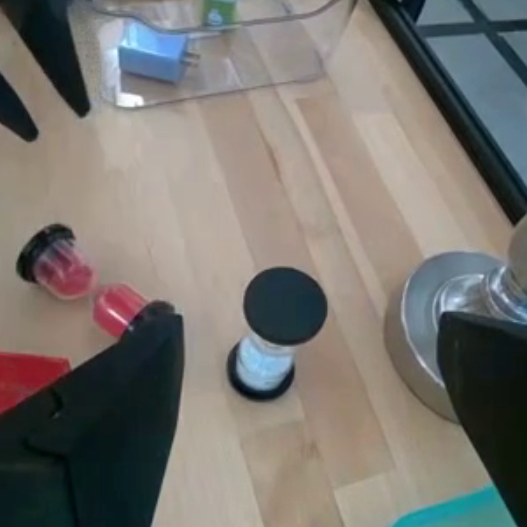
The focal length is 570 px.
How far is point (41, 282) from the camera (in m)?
0.385
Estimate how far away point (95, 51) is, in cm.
54.5
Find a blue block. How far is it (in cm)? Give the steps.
Pixel: (154, 55)
Edges: (118, 44), (184, 59)
Size in pixels = sqrt((184 - 118)^2 + (59 - 44)^2) = 68 px
Physical size: about 6.1 cm
Depth = focal length * physical size / size in pixels = 570 * 6.1 / 68 = 51.1 cm
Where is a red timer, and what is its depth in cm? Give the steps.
Pixel: (81, 274)
Edges: (26, 243), (95, 278)
Size in pixels = sqrt((95 - 26)^2 + (278 - 243)^2) = 77 px
Physical size: about 5.0 cm
Depth = focal length * physical size / size in pixels = 570 * 5.0 / 77 = 37.0 cm
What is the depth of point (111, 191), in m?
0.459
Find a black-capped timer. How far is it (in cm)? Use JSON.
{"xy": [277, 333], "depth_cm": 30.3}
